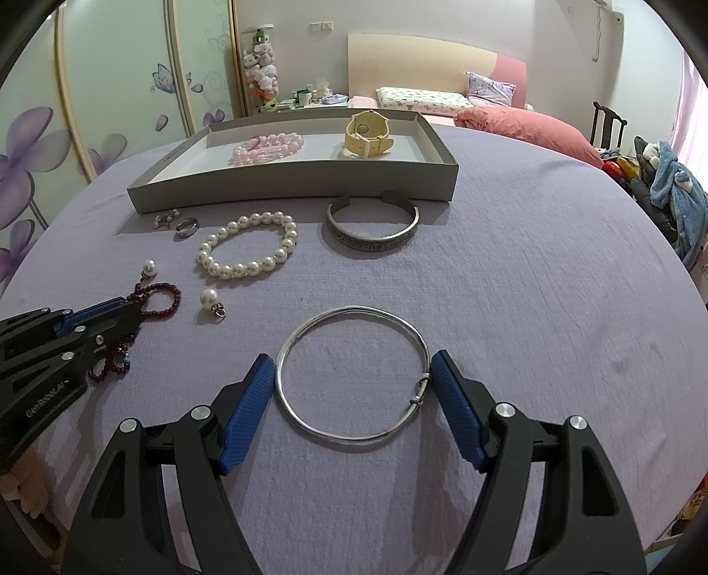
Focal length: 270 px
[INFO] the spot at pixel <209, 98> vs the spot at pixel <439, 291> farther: The spot at pixel <209, 98>
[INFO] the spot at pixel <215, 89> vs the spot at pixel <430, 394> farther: The spot at pixel <215, 89>
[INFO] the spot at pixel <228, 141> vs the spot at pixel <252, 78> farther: The spot at pixel <252, 78>
